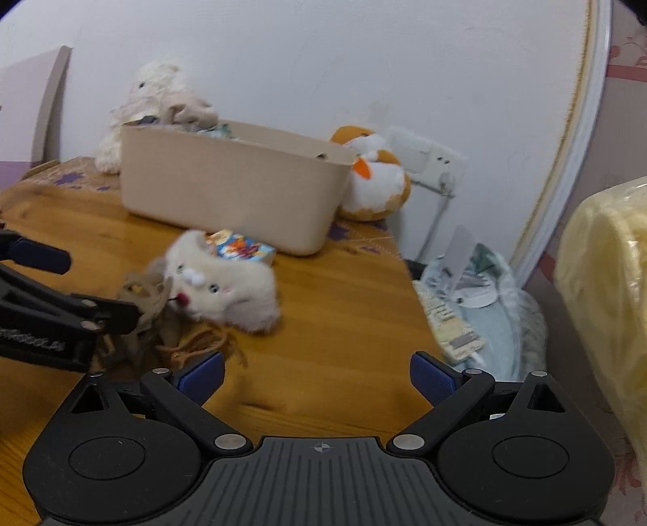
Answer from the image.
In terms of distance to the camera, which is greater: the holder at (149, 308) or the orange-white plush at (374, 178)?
orange-white plush

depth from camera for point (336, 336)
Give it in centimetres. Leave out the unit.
25.8

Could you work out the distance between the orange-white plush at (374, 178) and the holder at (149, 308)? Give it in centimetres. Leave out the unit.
38.7

